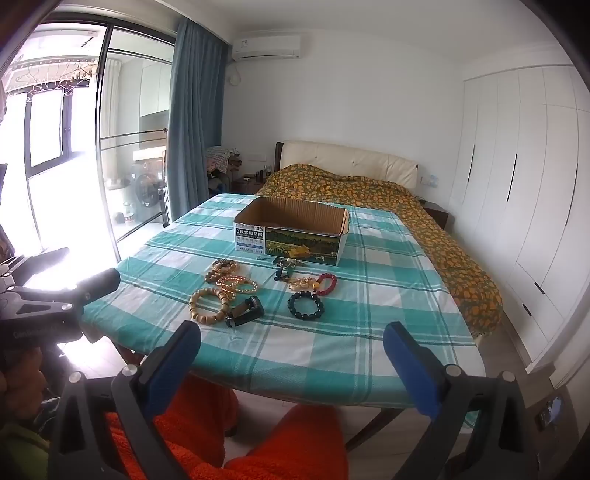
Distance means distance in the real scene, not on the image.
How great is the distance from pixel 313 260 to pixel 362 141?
245.9 cm

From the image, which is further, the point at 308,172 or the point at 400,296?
the point at 308,172

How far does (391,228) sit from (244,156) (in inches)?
98.03

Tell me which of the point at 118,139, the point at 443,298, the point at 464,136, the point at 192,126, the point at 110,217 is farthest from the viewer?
the point at 118,139

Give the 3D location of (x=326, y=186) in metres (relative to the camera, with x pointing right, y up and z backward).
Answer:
(0.381, 0.730, -2.296)

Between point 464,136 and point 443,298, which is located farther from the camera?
point 464,136

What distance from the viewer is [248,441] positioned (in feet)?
2.20

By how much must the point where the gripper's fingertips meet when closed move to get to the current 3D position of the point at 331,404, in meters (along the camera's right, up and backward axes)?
(0.061, -0.190, -0.159)

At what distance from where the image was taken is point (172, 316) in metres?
0.38

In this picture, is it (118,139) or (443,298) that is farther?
(118,139)

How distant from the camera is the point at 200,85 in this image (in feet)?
5.84

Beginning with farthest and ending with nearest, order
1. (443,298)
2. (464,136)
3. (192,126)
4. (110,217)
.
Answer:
(464,136)
(192,126)
(110,217)
(443,298)

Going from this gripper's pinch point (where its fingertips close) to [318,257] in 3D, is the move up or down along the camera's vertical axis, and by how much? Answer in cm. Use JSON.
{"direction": "up", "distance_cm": 3.2}

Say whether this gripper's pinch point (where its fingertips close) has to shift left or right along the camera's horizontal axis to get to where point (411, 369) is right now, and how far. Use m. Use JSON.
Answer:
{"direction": "right", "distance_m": 0.056}

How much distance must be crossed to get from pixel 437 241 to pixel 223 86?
300.4 centimetres

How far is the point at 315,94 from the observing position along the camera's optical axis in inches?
88.06

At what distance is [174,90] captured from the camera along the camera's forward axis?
1436 millimetres

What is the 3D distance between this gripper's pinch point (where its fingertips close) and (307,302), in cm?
32.2

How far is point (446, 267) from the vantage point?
1135mm

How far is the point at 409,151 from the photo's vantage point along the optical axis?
7.720ft

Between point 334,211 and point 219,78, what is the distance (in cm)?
276.3

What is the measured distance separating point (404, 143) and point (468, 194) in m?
1.01

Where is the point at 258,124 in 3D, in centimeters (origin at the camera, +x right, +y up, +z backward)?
(-41.4, 166.9, -253.1)

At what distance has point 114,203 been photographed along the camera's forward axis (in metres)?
2.38

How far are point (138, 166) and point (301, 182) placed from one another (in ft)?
7.04

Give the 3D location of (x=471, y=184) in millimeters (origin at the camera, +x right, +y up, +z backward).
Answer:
(2156, 850, -1959)

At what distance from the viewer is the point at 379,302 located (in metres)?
0.45
